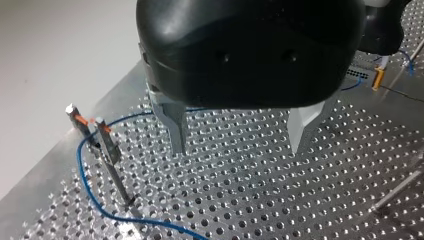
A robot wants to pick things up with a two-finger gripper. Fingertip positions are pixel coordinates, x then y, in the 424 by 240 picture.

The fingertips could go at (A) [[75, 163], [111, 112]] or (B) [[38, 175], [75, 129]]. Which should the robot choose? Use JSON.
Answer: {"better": "A", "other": "finger_hits_object"}

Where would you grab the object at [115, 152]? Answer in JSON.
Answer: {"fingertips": [[74, 154], [109, 117]]}

